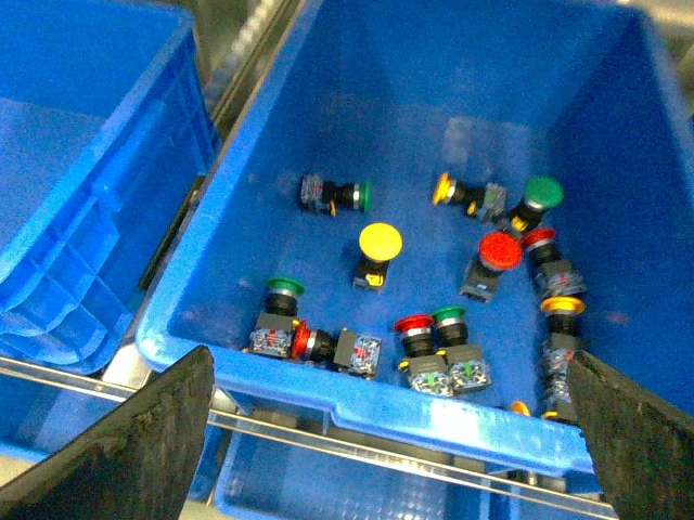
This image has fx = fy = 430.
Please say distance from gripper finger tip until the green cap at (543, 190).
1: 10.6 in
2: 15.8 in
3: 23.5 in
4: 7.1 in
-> 2
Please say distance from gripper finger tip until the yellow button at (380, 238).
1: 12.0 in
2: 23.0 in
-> 1
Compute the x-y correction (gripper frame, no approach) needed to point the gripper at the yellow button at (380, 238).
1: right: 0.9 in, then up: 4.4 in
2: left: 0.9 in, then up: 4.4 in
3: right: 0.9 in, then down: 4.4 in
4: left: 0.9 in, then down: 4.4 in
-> 3
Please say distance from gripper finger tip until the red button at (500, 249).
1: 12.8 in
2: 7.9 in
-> 1
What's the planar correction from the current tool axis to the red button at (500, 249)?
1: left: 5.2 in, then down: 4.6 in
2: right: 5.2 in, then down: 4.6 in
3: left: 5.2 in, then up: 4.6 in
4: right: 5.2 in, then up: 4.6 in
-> 2
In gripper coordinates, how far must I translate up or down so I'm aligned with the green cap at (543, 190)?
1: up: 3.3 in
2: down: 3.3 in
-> 2
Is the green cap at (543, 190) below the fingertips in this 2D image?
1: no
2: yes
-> 1
